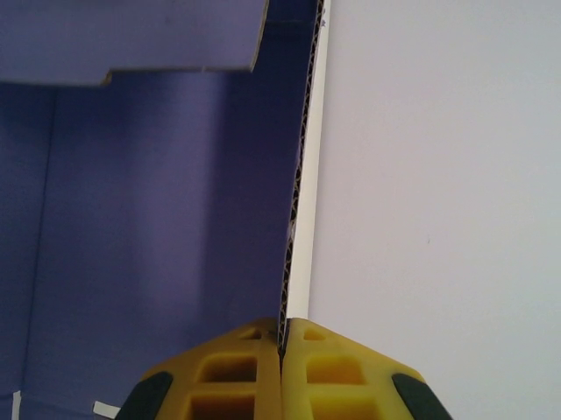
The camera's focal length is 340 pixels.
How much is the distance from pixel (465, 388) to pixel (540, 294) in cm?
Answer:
18.1cm
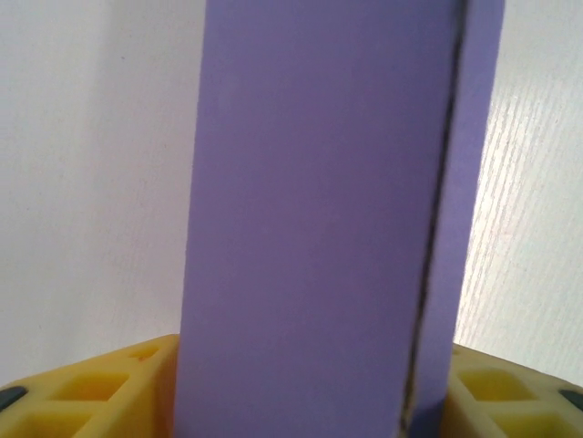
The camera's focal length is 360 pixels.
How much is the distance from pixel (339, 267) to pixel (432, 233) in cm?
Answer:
1.7cm
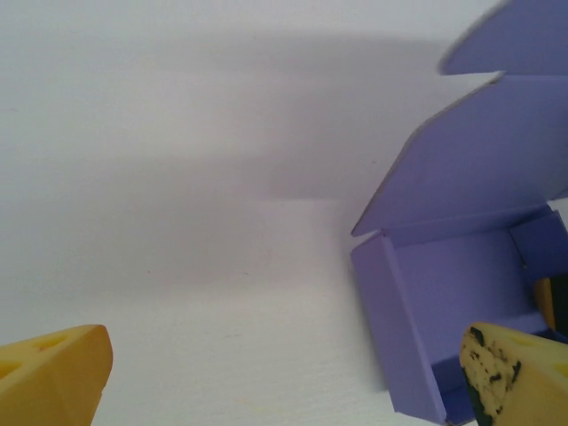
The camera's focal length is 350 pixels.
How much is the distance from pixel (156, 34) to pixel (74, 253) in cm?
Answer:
18.9cm
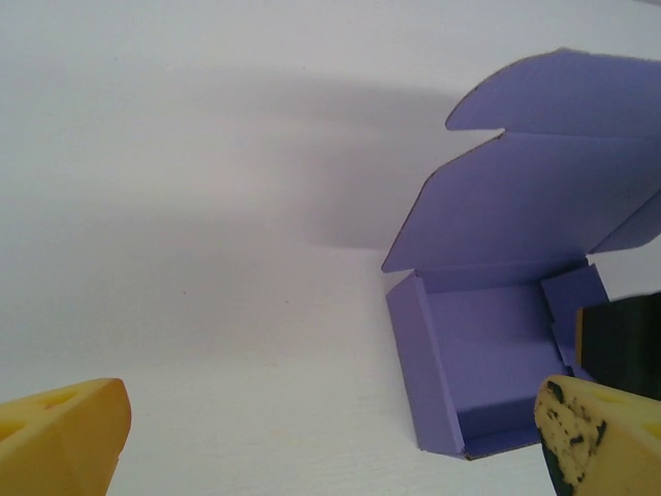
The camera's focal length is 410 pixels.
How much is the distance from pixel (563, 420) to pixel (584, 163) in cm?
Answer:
14.9cm
